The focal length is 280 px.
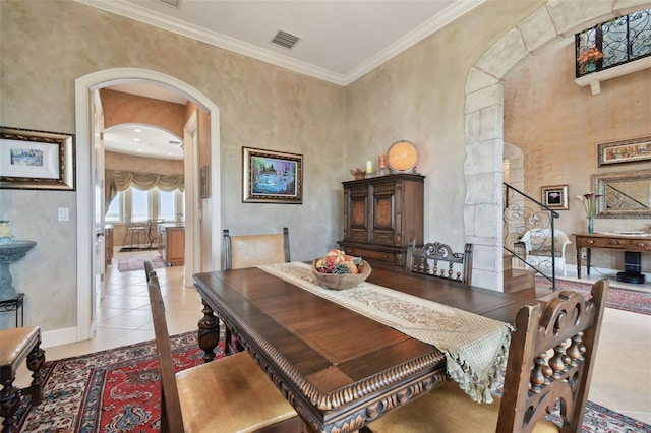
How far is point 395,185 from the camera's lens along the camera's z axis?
9.82ft

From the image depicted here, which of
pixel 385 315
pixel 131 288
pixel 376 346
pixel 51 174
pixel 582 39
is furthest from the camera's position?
pixel 582 39

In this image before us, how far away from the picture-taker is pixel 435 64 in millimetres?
3029

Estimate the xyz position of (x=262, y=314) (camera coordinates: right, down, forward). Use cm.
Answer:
(-24, 38, 110)

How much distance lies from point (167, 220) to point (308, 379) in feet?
37.5

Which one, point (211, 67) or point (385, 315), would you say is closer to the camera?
point (385, 315)

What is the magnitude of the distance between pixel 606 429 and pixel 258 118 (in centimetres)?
391

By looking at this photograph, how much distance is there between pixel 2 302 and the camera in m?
2.16

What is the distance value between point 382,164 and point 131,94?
421 cm

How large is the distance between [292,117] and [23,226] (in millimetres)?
2926

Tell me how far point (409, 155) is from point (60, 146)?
134 inches

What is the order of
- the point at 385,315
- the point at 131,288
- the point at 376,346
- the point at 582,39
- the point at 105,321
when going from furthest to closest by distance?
the point at 582,39, the point at 131,288, the point at 105,321, the point at 385,315, the point at 376,346

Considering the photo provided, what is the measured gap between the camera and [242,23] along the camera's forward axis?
3027 mm

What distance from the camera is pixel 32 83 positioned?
241 cm

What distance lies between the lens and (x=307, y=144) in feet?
13.0

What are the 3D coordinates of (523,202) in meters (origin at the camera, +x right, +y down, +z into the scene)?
(4.37, -0.30, 6.21)

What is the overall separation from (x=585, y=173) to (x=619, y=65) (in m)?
1.83

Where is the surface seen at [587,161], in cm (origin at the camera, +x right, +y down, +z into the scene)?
(497, -105, 534)

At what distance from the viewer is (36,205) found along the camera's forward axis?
95.4 inches

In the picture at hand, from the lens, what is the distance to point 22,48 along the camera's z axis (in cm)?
238

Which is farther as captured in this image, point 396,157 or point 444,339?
point 396,157

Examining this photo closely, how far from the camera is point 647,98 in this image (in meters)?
4.68

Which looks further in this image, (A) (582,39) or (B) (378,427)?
(A) (582,39)
